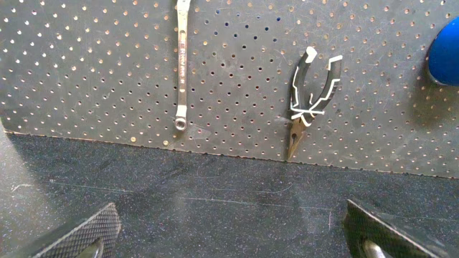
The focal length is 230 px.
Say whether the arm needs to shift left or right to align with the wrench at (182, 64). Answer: To line up with the wrench at (182, 64), the gripper must shift left.
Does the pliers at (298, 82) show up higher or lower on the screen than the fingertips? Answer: In the image, the pliers at (298, 82) appears higher than the fingertips.
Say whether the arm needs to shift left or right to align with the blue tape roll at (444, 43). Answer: To line up with the blue tape roll at (444, 43), the gripper must shift right.
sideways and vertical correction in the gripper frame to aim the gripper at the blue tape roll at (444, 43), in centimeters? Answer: The sideways and vertical offset from the gripper's axis to the blue tape roll at (444, 43) is 25.9 cm right and 4.2 cm up.
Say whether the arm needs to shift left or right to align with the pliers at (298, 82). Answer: To line up with the pliers at (298, 82), the gripper must shift right.
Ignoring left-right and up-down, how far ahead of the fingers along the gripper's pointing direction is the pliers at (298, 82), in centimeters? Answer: Looking down the gripper's axis, the fingertips are behind the pliers at (298, 82) by 25.1 cm.
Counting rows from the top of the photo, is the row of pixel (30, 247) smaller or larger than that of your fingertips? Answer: The row number is larger for pixel (30, 247).
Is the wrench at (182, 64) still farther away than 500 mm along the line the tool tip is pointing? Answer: no
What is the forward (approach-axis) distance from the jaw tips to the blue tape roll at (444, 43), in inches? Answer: The forward distance from the fingertips along the approach axis to the blue tape roll at (444, 43) is 10.0 in.
